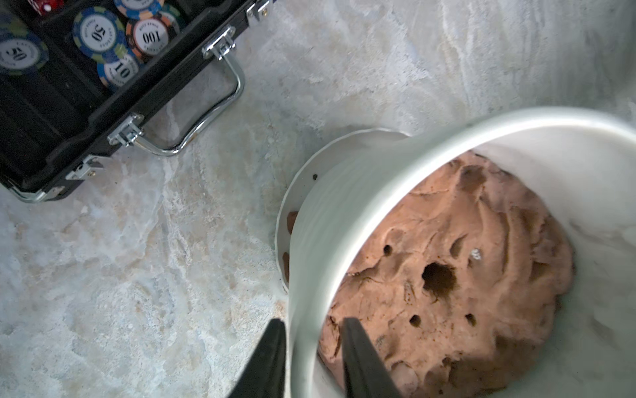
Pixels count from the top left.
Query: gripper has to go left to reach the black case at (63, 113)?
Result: Yes.
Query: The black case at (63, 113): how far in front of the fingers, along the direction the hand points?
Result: About 13.8 cm.
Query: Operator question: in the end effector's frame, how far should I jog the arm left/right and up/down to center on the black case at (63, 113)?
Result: Left 21.4 cm; up 6.5 cm.
